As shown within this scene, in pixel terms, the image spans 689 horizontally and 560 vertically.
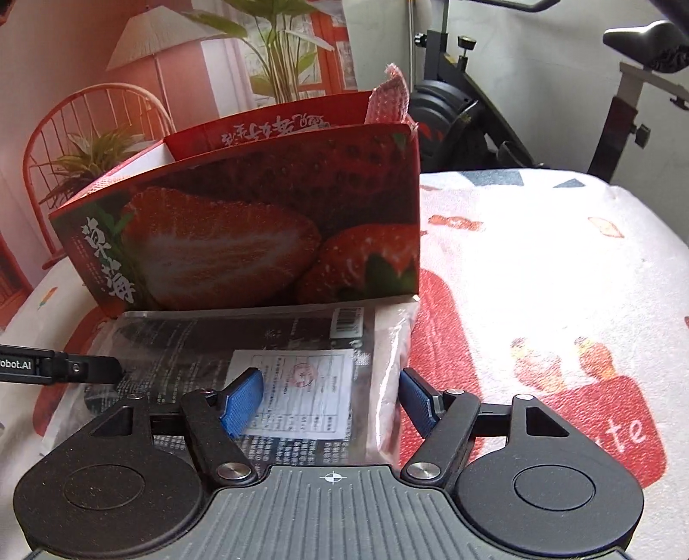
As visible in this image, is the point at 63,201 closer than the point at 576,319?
No

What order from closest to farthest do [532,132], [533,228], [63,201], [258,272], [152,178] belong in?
[152,178] → [258,272] → [533,228] → [63,201] → [532,132]

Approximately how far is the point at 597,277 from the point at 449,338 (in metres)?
0.163

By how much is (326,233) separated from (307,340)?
6.5cm

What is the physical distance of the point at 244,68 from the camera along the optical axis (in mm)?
600

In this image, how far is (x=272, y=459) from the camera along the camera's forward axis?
4.79 inches

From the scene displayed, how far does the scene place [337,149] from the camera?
0.153 meters

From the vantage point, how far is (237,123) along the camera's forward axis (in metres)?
0.347

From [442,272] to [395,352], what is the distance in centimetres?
12.9

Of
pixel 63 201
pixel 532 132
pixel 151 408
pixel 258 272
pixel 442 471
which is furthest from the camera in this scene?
pixel 532 132

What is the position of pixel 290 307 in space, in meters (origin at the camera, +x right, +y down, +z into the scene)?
(-0.026, 0.005, 0.215)

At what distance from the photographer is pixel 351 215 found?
0.179m

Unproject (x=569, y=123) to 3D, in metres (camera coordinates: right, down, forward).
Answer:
(0.735, -0.543, 0.663)

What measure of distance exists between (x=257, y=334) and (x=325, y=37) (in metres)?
0.829

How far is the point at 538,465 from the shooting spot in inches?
2.02

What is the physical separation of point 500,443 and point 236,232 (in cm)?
19.0

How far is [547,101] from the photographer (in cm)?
69.8

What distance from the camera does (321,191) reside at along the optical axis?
0.171 metres

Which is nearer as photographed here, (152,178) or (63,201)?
(152,178)

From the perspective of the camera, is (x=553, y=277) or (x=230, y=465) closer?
(x=230, y=465)

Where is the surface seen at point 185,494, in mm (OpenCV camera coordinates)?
(-26, 36, 47)

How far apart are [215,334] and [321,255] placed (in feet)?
0.268

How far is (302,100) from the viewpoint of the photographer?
0.324 meters
